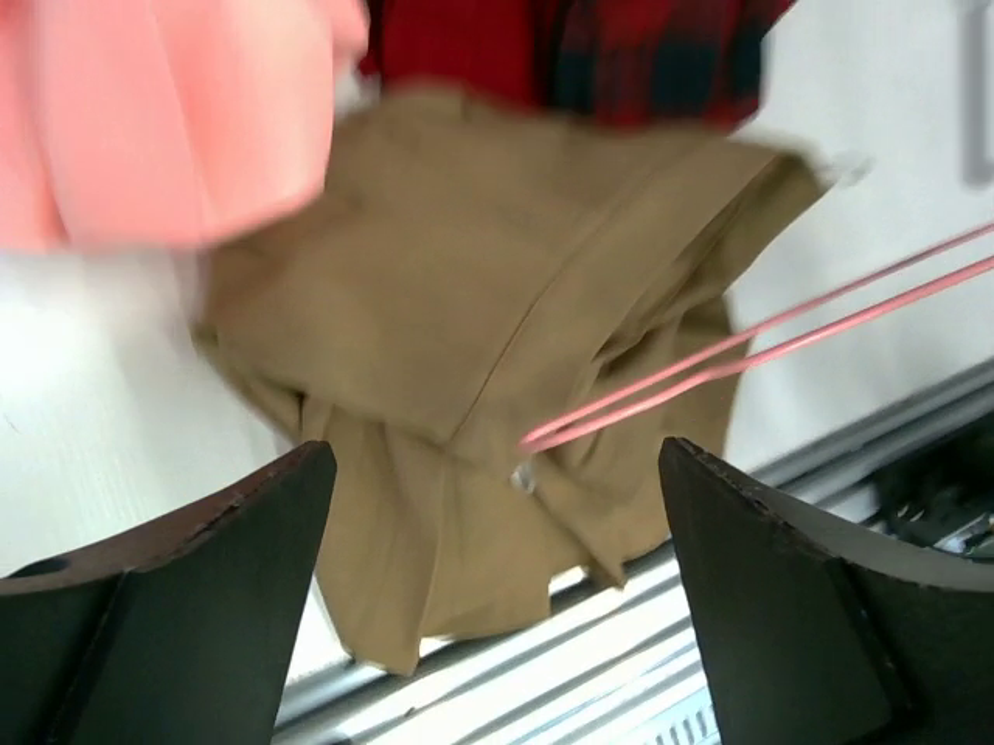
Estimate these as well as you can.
- cloth visible?
= yes
